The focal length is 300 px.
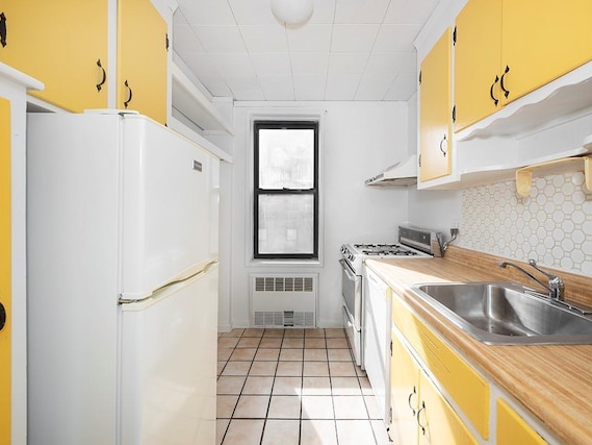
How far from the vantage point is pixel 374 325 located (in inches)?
79.3

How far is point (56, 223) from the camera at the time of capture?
91 centimetres

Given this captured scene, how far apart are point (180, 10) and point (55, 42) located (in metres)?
1.14

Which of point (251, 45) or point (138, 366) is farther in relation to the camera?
point (251, 45)

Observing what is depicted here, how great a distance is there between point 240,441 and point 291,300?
5.43 ft

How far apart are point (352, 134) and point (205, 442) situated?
9.81 feet

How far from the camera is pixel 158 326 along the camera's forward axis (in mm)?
980

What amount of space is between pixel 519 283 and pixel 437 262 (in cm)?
73

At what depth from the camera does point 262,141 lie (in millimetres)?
3491

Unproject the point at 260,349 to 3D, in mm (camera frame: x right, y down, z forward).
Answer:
(-327, 1202, 2860)

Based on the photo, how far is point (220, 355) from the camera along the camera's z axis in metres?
2.75

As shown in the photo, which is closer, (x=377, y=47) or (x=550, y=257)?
(x=550, y=257)

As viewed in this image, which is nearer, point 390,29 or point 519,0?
point 519,0

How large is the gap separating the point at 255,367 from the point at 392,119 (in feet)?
9.44

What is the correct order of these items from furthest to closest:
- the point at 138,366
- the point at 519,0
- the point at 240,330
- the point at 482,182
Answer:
the point at 240,330 → the point at 482,182 → the point at 519,0 → the point at 138,366

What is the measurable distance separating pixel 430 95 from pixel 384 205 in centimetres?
158

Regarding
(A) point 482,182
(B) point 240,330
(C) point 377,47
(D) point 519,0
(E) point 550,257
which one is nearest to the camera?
(D) point 519,0

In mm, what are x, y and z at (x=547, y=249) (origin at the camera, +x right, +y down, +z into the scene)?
(1169, 125, 1333)

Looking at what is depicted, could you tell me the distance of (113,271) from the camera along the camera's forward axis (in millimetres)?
908

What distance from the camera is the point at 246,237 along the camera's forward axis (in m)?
3.38

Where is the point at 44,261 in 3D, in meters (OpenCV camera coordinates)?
(-0.73, 0.11, 0.92)

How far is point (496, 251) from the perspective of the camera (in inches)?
67.6

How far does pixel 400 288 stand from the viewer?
145cm
